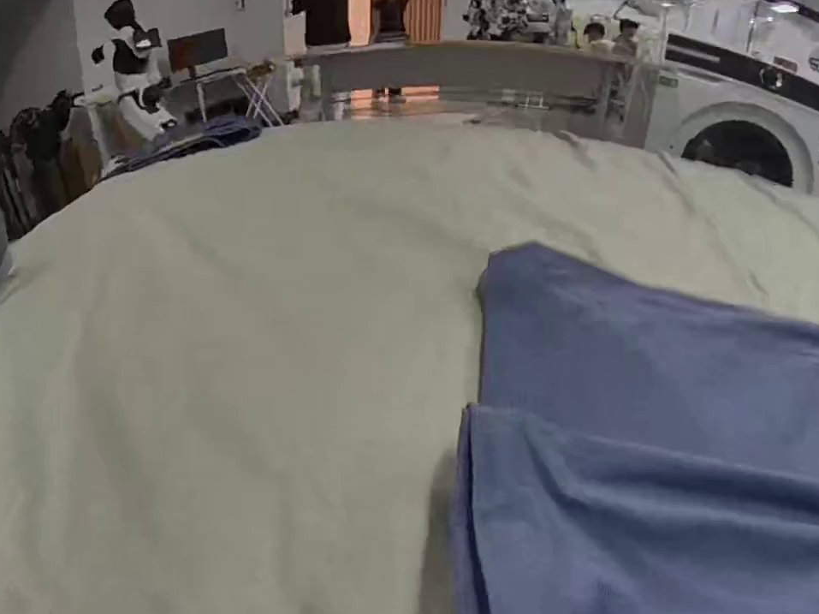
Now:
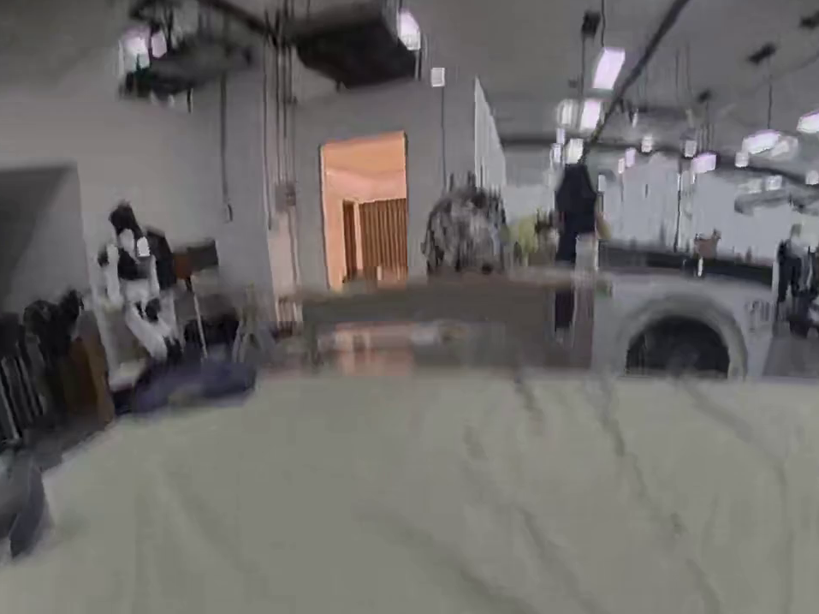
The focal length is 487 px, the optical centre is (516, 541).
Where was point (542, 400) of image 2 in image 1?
[594, 153]
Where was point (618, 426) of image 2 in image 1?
[684, 189]
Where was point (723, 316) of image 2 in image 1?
[793, 137]
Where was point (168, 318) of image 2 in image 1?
[168, 107]
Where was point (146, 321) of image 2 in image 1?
[144, 110]
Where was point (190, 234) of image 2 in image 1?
[196, 26]
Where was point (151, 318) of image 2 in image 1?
[150, 107]
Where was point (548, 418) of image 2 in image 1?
[604, 169]
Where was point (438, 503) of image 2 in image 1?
[474, 215]
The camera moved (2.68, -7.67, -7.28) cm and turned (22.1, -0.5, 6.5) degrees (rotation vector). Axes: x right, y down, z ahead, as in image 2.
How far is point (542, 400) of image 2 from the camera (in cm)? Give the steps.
Match in image 1: (594, 153)
Lens distortion: too large to triangulate
Depth ≈ 79.6 cm
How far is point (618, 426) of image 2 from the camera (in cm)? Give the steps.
Match in image 1: (684, 189)
Lens distortion: too large to triangulate
Depth ≈ 69.2 cm
